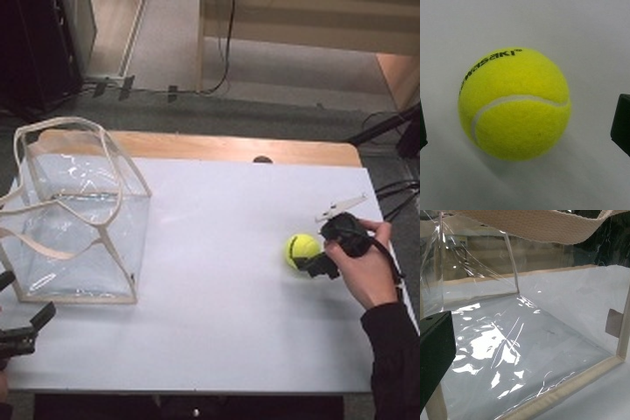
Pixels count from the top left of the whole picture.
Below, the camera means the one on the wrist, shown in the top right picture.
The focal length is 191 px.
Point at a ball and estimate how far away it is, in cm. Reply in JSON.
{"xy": [515, 104], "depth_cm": 8.7}
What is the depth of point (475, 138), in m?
0.100
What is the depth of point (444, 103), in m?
0.149
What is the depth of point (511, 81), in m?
0.088
